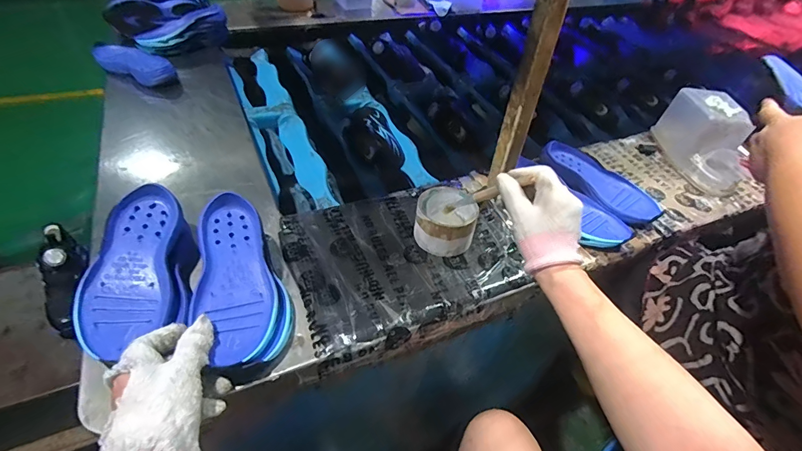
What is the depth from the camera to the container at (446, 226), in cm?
56.4
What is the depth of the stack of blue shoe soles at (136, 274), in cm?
46.1
